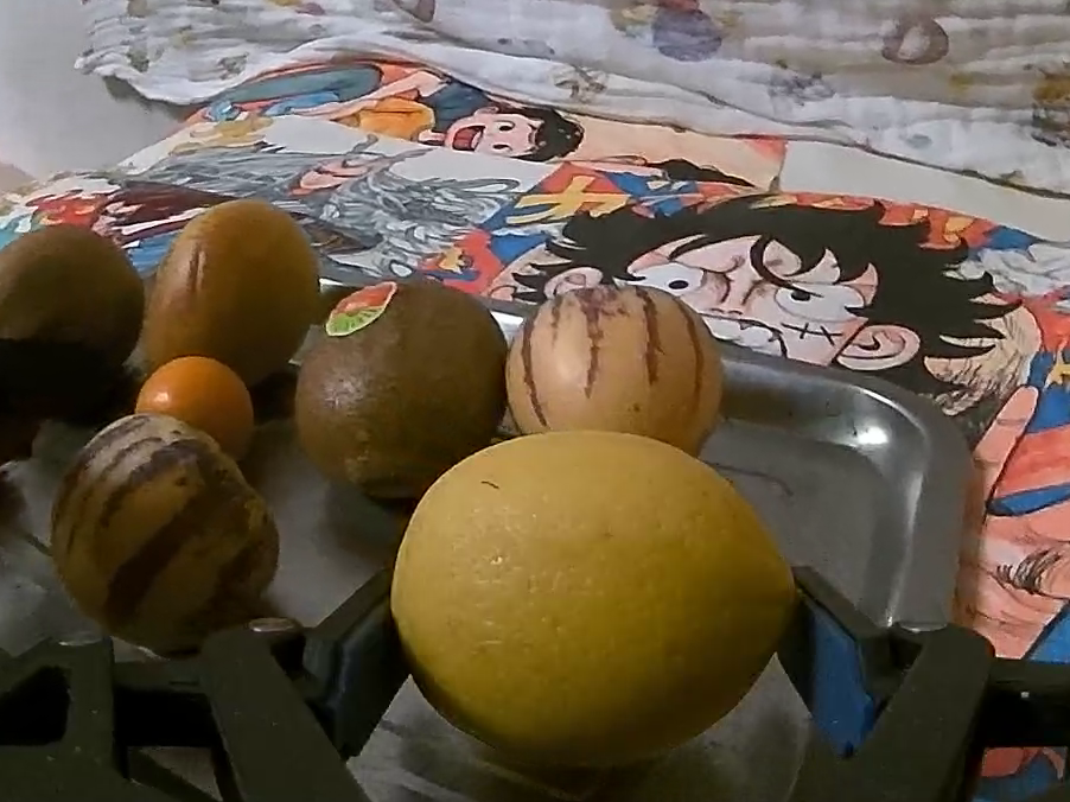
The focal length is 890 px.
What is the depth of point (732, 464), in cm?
23.6
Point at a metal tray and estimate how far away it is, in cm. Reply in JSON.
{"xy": [855, 472], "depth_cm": 23.0}
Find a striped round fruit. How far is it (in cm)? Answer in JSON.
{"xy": [163, 541], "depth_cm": 15.0}
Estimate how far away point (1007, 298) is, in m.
0.318
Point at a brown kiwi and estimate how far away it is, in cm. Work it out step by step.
Position in the image: (400, 386)
Edges: (353, 486), (453, 291)
Apparent size = √((453 - 353)² + (486 - 291)²) = 219 px
True size ≈ 5.6 cm
Depth = focal length · true size / apparent size = 890 · 5.6 / 219 = 22.8 cm
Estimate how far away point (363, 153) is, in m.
0.472
